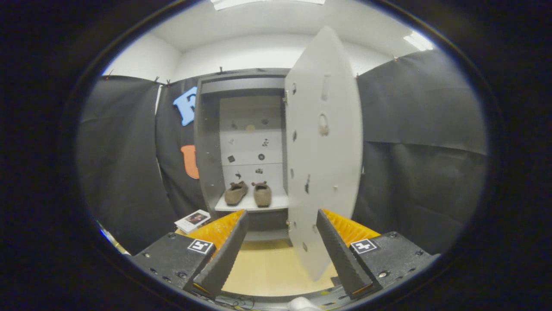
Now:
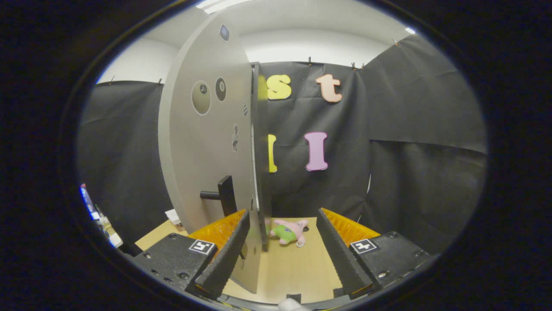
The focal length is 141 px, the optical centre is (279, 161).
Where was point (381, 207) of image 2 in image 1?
[376, 198]
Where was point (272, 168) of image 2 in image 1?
hidden
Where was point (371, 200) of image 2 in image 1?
[366, 193]
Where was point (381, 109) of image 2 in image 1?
[374, 115]
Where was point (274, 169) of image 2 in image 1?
hidden
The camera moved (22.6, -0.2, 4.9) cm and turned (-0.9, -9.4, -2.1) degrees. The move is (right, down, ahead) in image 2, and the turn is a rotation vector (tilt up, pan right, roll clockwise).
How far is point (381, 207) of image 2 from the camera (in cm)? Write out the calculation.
Match in image 1: (376, 198)
Lens distortion: too large to triangulate
Depth: about 77.1 cm
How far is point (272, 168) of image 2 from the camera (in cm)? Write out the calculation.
Match in image 1: hidden, so can't triangulate
Depth: about 98.8 cm
